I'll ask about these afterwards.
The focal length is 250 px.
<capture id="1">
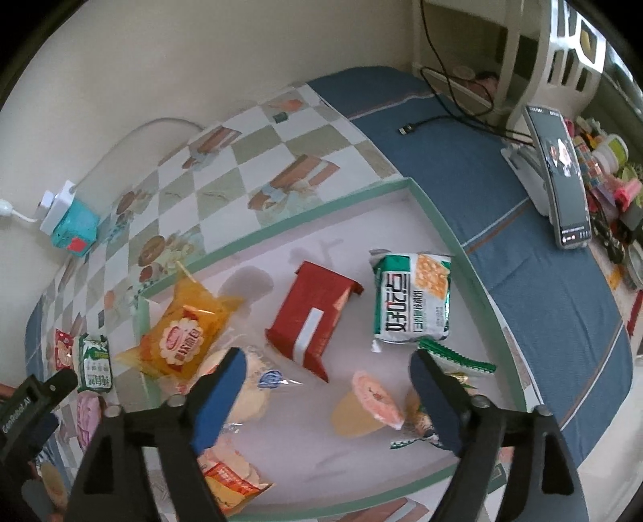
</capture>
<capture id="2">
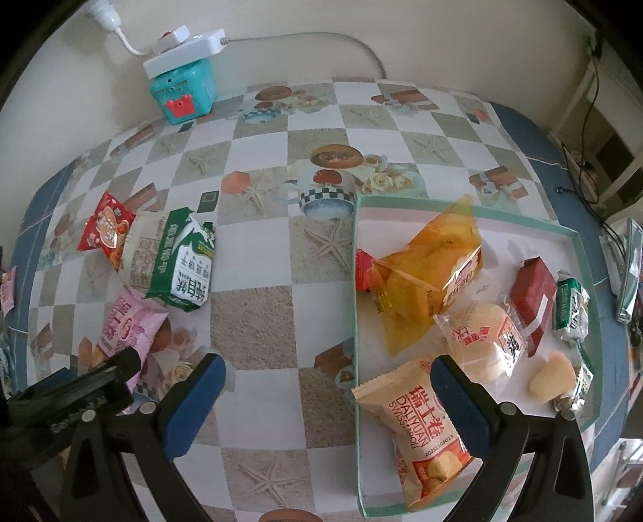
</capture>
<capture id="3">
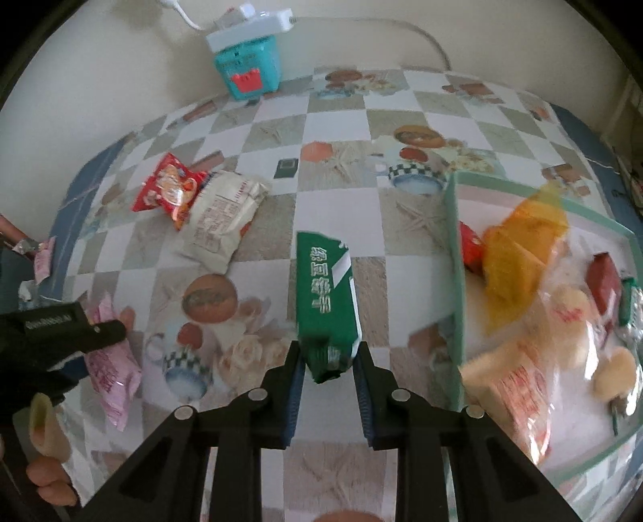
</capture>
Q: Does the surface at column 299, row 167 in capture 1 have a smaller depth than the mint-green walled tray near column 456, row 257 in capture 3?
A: No
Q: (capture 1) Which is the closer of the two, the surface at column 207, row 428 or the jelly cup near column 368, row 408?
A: surface at column 207, row 428
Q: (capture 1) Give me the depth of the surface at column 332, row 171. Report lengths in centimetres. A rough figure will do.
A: 24
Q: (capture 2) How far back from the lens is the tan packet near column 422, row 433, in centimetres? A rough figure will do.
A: 11
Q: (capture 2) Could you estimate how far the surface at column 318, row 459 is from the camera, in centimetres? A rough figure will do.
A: 14
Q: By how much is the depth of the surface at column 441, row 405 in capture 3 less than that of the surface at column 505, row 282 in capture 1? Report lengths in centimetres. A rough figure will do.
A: 5
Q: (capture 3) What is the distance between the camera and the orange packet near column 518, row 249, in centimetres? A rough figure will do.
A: 10
